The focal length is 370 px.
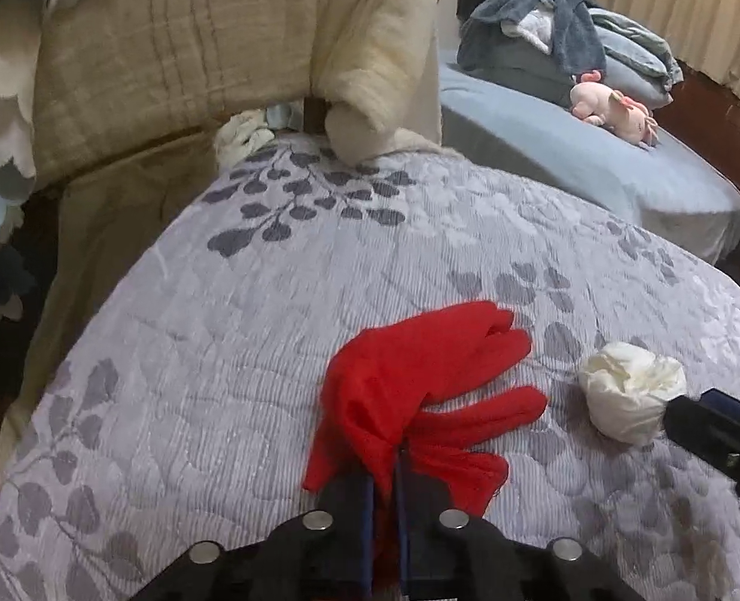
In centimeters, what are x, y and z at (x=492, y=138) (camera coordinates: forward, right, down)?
(65.7, 23.7, -33.2)

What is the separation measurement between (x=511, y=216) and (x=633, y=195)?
446mm

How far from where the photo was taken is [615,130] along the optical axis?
889 millimetres

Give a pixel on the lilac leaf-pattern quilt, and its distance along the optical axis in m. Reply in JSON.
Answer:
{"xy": [240, 328], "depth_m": 0.166}

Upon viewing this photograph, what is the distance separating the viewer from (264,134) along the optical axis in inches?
61.87

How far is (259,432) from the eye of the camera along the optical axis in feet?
0.431

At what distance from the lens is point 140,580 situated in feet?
0.270

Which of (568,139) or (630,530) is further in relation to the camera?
(568,139)

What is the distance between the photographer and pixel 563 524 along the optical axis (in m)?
0.112

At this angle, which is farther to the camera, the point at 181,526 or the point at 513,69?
the point at 513,69

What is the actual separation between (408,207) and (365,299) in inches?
3.79

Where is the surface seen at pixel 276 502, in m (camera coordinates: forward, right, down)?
(0.113, -0.034, 0.071)

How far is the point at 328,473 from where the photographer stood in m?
0.111

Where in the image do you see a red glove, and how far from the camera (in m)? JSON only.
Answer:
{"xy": [425, 377], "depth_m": 0.137}

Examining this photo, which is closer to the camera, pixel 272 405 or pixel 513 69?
pixel 272 405

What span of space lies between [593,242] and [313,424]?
25.7 centimetres

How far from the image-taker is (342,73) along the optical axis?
255 millimetres

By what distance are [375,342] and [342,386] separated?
0.027 meters

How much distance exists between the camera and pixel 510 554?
2.25 inches
